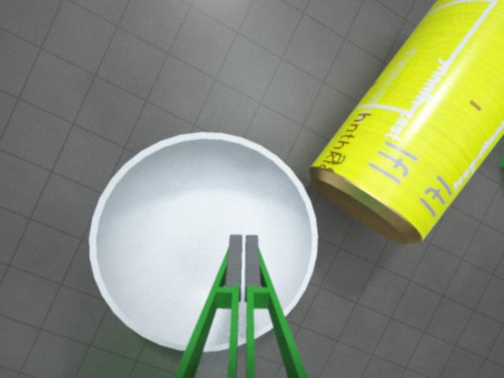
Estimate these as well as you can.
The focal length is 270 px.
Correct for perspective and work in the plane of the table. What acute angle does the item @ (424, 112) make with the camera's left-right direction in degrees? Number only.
52
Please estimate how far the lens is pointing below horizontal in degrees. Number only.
81
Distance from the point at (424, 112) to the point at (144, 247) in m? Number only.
0.157
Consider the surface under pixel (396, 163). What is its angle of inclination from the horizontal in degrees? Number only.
26
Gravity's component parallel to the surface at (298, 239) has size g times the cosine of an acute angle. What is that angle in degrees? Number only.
28
